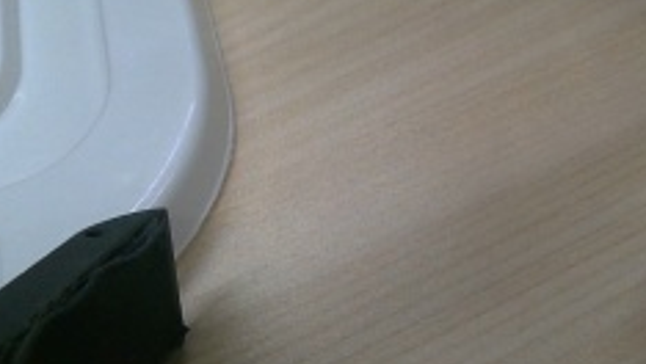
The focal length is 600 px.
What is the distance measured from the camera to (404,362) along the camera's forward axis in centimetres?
9.3

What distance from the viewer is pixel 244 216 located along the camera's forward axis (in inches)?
4.33

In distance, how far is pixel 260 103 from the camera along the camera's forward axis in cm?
12.2

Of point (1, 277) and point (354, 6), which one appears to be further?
point (354, 6)

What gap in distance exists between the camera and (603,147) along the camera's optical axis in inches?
4.20

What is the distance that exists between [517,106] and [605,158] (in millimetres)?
20

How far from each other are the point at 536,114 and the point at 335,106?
0.039 meters

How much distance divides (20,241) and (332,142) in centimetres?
5.4

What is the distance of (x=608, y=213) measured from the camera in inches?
3.95

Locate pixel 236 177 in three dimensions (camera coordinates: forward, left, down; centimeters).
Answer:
(11.4, 1.6, -0.1)

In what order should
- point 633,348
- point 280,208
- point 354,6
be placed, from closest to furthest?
point 633,348 < point 280,208 < point 354,6

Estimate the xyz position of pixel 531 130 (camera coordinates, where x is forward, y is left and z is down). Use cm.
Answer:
(11.1, -4.0, -1.0)

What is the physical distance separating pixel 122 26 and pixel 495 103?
7.3cm

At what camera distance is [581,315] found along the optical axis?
0.093m

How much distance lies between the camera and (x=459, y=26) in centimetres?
12.5

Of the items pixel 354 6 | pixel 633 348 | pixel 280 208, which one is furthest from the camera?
pixel 354 6

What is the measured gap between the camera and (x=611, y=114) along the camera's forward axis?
0.110m

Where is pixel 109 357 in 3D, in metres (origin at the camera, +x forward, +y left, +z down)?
(0.073, 0.025, 0.021)

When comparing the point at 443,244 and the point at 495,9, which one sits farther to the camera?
the point at 495,9

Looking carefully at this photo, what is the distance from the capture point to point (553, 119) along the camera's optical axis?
0.111 meters

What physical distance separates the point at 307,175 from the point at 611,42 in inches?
2.70

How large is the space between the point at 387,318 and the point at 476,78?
52 millimetres
